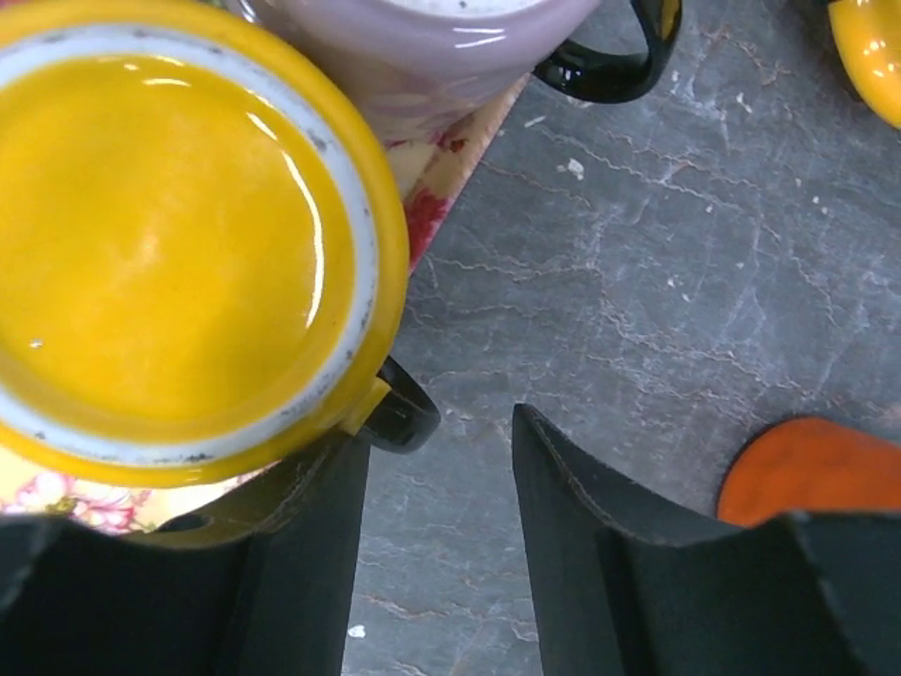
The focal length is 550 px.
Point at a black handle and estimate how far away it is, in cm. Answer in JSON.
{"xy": [401, 410], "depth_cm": 12.3}
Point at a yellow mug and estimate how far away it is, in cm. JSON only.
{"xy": [154, 241], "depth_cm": 8.6}
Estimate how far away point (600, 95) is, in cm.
16.8
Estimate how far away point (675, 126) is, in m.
0.207
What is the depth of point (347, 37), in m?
0.089
